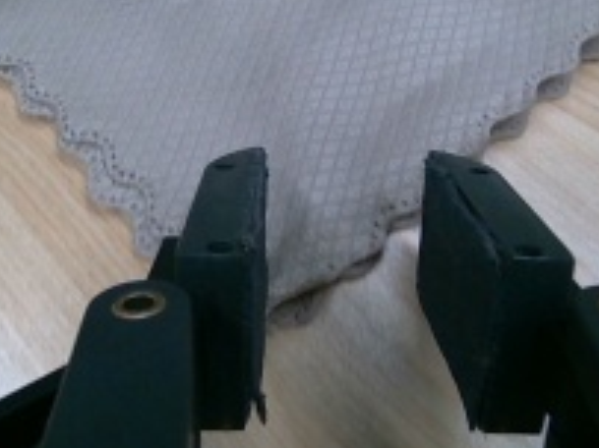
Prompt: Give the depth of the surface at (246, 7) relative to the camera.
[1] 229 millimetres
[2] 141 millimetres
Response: 2

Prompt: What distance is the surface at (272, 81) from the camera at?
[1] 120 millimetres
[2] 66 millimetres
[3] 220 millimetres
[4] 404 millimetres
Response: 1

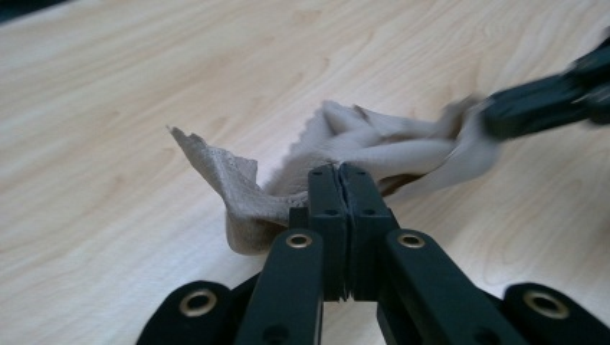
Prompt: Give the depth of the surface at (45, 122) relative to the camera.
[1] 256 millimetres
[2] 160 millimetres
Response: 1

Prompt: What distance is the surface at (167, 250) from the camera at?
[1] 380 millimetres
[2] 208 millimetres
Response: 2

